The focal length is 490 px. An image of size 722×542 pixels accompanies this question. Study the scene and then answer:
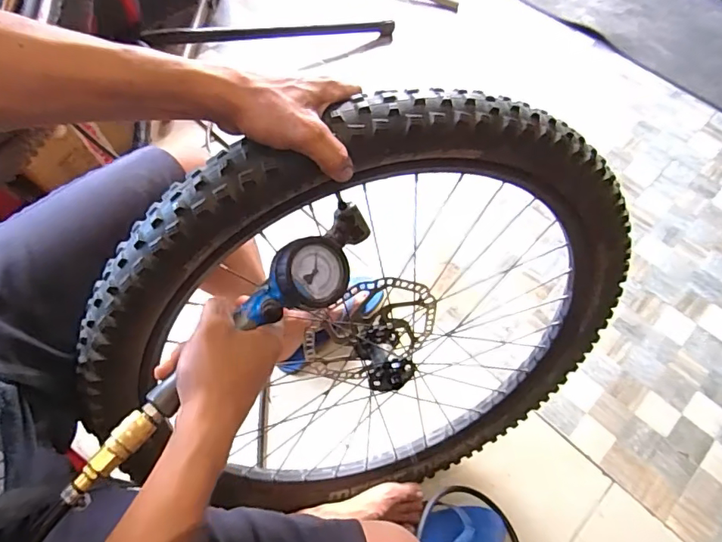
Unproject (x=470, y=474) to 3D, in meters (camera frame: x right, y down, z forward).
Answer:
(0.198, 0.367, 0.894)

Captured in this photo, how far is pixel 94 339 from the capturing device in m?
0.456

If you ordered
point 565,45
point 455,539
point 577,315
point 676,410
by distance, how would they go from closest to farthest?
point 577,315 → point 455,539 → point 676,410 → point 565,45

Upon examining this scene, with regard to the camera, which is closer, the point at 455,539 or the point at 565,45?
the point at 455,539

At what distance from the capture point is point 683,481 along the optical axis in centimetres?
88.5

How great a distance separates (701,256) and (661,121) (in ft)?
1.356

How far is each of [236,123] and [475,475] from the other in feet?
2.512

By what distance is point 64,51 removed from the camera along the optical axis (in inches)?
12.76

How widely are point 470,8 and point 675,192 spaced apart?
32.58 inches

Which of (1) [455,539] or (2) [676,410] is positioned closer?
(1) [455,539]

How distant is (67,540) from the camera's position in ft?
1.254

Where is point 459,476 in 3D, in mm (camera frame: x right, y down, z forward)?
(178, 370, 891)

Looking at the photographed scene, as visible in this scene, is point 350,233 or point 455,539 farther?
point 455,539

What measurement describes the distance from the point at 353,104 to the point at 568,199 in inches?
11.12

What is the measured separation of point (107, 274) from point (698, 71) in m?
1.632

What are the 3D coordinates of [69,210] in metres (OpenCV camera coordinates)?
(-0.309, -0.064, 0.524)

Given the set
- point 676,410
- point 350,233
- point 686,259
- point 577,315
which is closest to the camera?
point 350,233

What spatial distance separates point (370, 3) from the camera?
160.5 centimetres

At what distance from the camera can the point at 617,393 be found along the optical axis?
0.970m

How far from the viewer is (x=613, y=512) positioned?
2.832ft

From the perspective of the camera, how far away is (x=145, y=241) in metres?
0.420

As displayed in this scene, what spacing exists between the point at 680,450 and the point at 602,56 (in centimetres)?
109.1

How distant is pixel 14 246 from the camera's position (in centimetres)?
48.9
